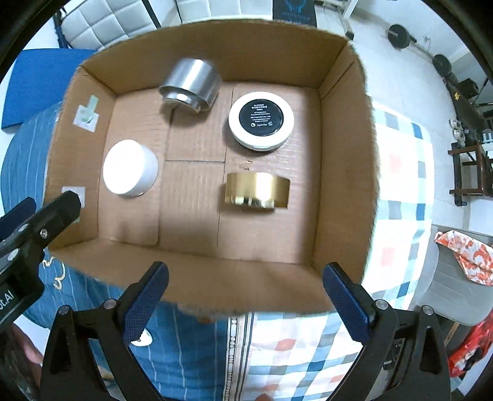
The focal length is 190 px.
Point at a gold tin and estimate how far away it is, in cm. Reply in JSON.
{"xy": [257, 191], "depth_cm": 16.8}
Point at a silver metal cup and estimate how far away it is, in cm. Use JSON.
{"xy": [191, 84], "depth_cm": 16.1}
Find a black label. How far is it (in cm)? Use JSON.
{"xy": [261, 120], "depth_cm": 19.0}
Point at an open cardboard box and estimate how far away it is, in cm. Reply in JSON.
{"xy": [344, 172], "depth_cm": 16.3}
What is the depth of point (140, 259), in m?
0.187
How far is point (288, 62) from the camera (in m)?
0.168
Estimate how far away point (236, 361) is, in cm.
24.8
